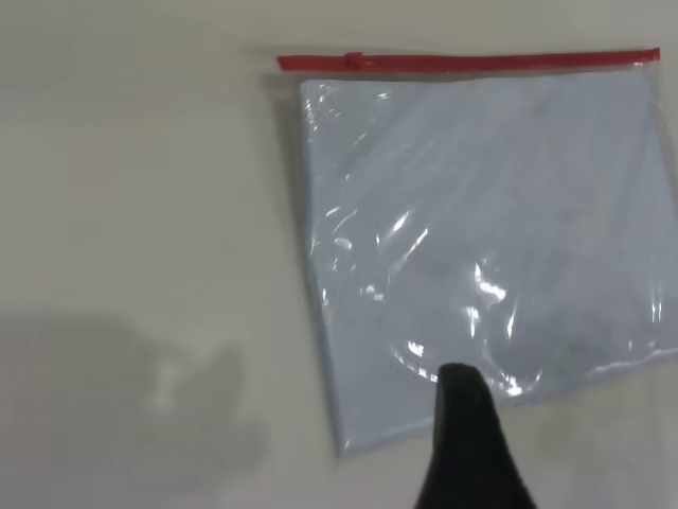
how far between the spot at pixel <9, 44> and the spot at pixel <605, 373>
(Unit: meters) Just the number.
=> 0.42
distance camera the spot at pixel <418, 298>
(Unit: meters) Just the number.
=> 0.41
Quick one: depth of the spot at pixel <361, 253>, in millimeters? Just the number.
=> 399
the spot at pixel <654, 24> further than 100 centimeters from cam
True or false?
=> False
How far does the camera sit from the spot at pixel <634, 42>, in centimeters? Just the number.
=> 53
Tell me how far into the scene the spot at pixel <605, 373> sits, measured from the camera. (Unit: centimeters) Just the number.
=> 46
